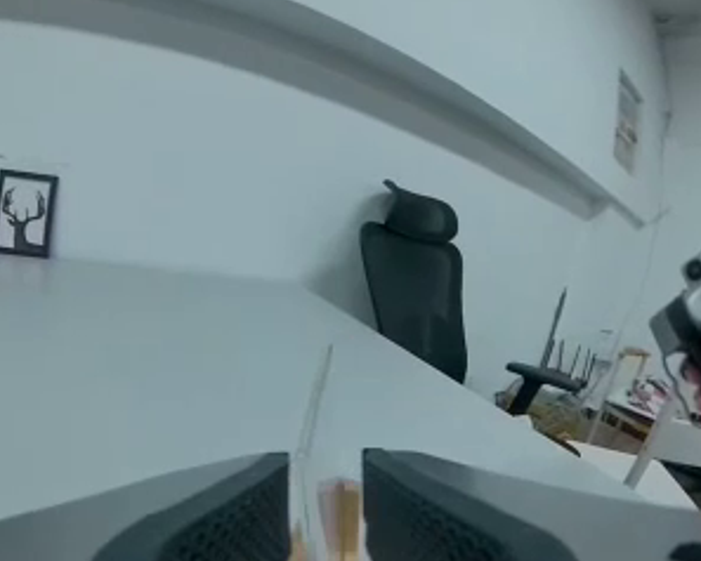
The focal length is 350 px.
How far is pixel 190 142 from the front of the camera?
799mm

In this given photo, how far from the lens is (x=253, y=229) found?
0.926m

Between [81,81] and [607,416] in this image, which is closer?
[81,81]

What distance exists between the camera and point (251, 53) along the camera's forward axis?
81.5 cm

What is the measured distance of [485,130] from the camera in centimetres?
125.7

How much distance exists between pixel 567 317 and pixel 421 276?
130.5cm

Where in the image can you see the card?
(312, 413)

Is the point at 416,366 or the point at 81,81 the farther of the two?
the point at 81,81

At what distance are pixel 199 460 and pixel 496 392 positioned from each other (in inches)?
66.64

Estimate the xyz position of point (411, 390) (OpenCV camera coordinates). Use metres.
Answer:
(0.083, 0.146, 0.460)

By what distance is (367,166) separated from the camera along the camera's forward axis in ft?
3.439

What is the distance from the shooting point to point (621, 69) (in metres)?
1.546

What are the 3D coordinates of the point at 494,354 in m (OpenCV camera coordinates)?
(0.669, 0.341, 1.574)

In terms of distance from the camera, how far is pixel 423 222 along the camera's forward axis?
42.69 inches

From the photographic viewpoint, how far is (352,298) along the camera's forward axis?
3.667ft

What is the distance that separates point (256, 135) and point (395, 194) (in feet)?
1.347

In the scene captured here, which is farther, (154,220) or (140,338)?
(154,220)

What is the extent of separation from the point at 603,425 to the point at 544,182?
1563mm
